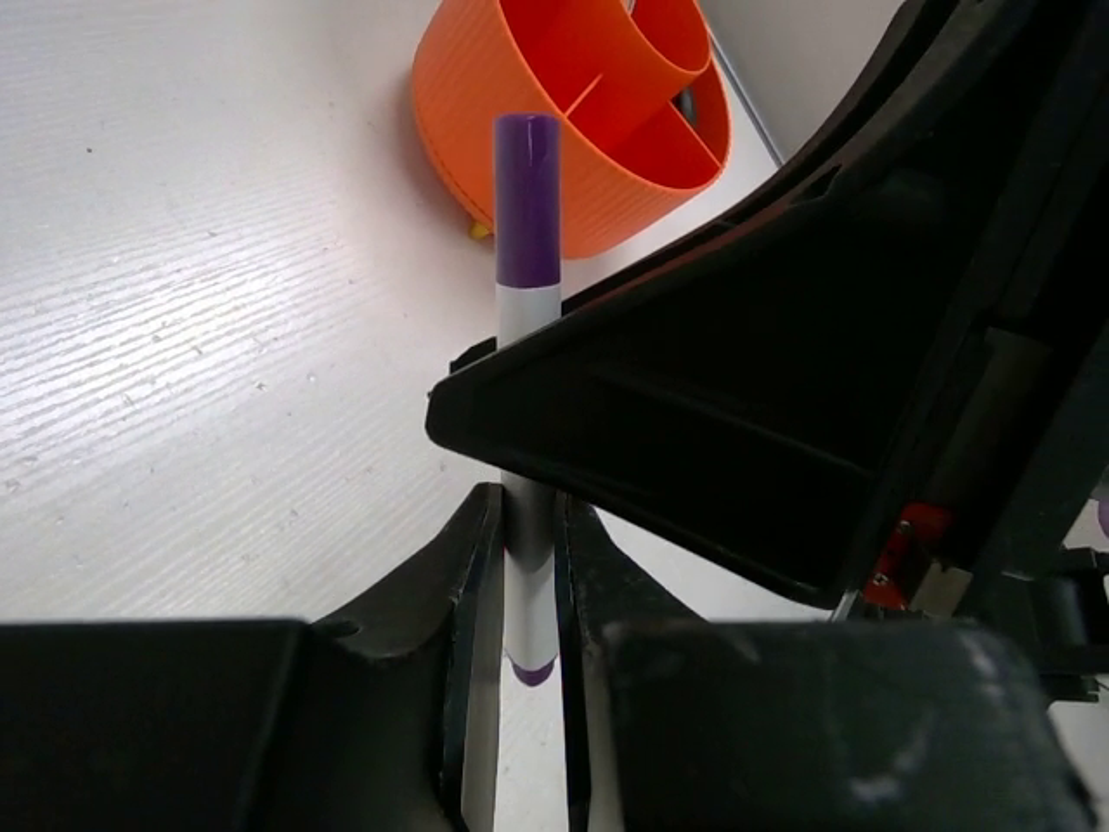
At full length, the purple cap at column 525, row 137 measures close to 3.0 cm.
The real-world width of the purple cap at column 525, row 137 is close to 1.1 cm.
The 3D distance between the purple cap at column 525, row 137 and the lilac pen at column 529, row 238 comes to 1.7 cm.
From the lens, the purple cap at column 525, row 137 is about 11.8 cm away.
